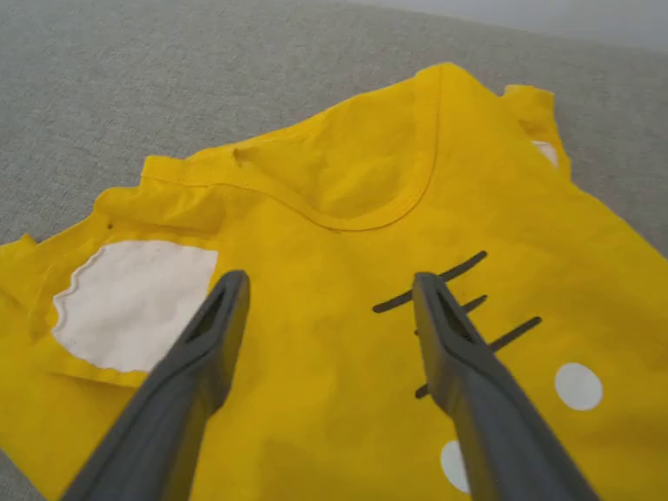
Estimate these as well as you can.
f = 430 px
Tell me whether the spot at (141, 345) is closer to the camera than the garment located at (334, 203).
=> yes
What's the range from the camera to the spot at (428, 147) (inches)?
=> 8.6 in
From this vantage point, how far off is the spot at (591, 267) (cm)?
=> 18.6 cm
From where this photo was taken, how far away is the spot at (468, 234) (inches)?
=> 8.1 in
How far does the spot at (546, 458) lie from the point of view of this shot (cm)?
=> 6.3 cm
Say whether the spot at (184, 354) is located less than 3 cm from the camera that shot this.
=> no
